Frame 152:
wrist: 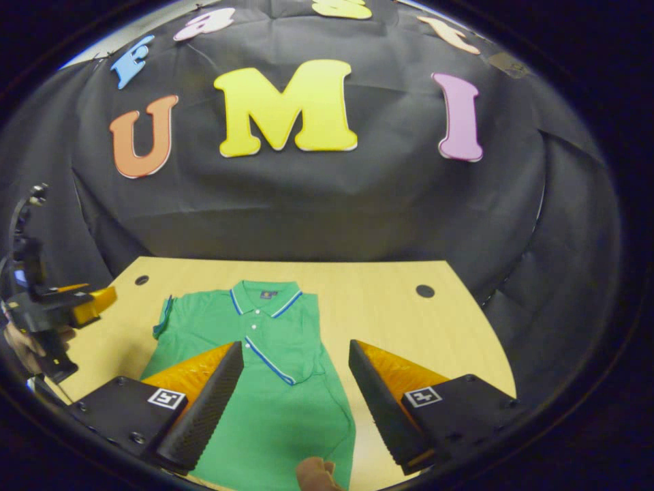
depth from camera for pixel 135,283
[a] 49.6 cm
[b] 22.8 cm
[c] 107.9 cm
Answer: [a] 49.6 cm
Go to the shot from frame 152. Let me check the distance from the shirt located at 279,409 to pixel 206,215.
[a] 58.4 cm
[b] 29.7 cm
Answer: [a] 58.4 cm
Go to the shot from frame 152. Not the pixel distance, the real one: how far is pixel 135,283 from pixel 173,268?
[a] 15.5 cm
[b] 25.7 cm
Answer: [a] 15.5 cm
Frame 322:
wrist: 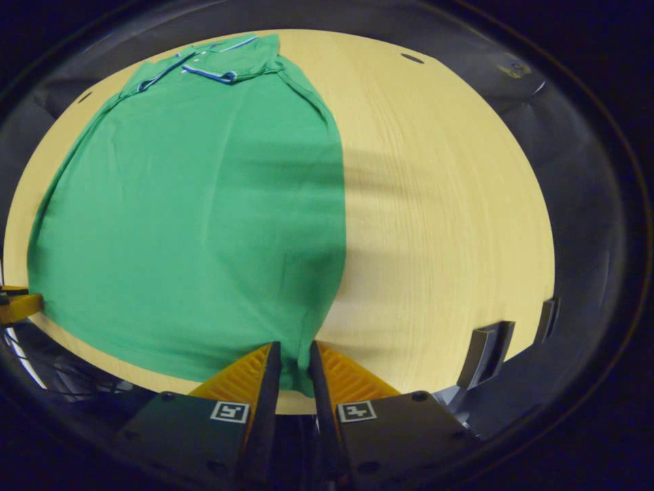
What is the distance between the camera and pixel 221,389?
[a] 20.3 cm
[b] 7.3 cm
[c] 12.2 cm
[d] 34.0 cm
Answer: [b] 7.3 cm
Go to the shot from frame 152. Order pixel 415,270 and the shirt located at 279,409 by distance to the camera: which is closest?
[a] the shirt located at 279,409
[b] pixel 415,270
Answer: [a] the shirt located at 279,409
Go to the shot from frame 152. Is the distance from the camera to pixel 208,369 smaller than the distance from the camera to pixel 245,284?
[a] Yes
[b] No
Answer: [a] Yes
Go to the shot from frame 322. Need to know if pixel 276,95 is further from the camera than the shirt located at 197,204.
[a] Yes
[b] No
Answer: [a] Yes
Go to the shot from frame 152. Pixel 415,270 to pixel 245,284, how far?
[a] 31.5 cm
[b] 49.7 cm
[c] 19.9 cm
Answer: [b] 49.7 cm
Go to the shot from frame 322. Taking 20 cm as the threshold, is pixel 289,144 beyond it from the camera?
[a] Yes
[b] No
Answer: [b] No
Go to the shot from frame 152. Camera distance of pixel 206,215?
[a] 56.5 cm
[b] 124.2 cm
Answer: [a] 56.5 cm
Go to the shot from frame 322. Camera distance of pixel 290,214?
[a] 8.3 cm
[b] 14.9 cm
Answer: [b] 14.9 cm
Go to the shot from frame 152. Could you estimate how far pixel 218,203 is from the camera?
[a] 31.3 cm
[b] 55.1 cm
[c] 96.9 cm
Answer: [b] 55.1 cm
